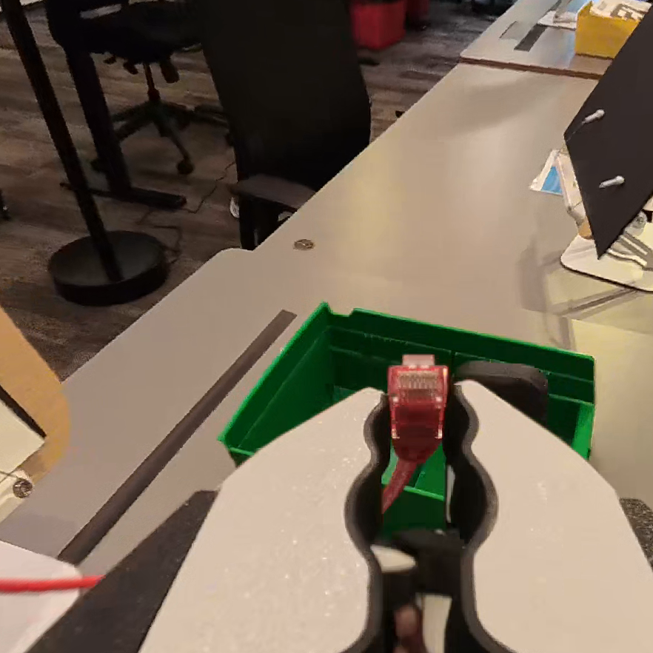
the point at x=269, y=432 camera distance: 55.7 centimetres
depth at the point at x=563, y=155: 100.4 centimetres
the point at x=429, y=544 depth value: 23.3 centimetres
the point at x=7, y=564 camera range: 51.9 centimetres
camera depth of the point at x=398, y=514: 44.2 centimetres
